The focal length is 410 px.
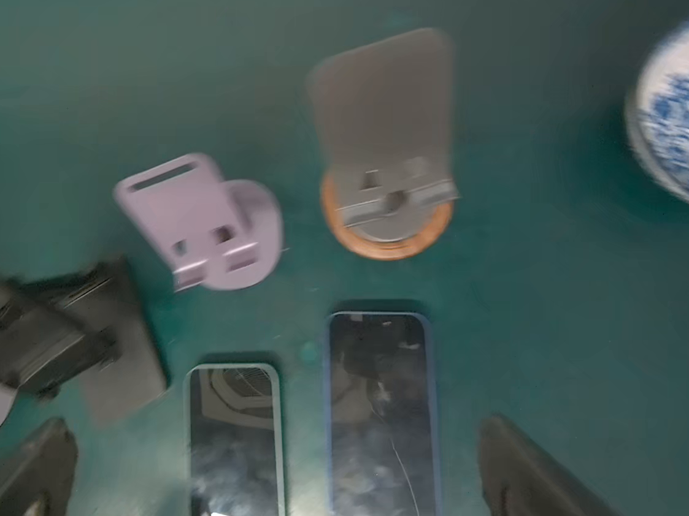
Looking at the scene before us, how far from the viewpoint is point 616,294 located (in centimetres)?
31.1

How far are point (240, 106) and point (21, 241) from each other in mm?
240

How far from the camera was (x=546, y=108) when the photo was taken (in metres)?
0.323

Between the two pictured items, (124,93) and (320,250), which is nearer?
(320,250)

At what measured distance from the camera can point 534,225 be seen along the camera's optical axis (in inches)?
12.49

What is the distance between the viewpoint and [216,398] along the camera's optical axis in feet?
1.046

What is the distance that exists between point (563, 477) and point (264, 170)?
0.290 m

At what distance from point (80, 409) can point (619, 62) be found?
1.585 ft

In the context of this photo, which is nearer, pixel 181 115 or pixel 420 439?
pixel 420 439

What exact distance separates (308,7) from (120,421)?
1.193ft

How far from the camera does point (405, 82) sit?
200 mm

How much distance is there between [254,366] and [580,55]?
322 millimetres

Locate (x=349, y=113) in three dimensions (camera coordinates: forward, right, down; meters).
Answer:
(0.206, 0.002, -0.069)

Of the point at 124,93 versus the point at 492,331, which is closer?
the point at 492,331

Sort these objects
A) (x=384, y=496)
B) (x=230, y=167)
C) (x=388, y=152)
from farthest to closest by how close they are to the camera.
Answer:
(x=230, y=167), (x=384, y=496), (x=388, y=152)

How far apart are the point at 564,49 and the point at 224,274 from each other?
30.2 cm

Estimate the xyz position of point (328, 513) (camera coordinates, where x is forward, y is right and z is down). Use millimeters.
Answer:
(309, -15, 163)

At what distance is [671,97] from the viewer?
293 millimetres

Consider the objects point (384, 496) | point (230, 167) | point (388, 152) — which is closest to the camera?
point (388, 152)

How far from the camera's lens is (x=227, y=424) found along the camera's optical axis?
1.039ft

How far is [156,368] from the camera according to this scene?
320mm

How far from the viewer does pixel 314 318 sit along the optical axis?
323 millimetres

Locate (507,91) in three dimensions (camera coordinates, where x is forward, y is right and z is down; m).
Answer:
(0.325, 0.119, -0.118)
